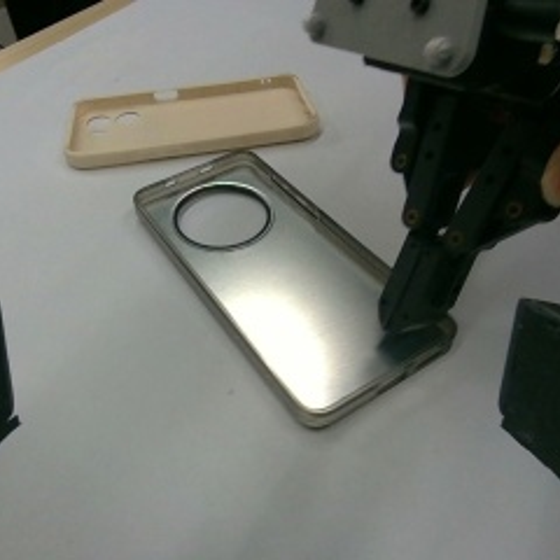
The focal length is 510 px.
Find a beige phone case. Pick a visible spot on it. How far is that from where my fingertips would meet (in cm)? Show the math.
Where the fingertips would meet: pixel (257, 314), depth ≈ 11.4 cm
Beige phone case: pixel (150, 124), depth ≈ 36.3 cm
Ahead = object depth - fingertip depth = 36.3 - 11.4 = 24.9 cm
Right of the fingertips ≈ -5.5 cm
Down from the fingertips ≈ -11.9 cm
Straight-line distance = sqrt(ahead^2 + right^2 + down^2) = sqrt(24.9^2 + (-5.5)^2 + (-11.9)^2) = 28.1 cm
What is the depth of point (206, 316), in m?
0.237
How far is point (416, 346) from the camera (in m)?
0.215
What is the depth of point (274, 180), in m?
0.305
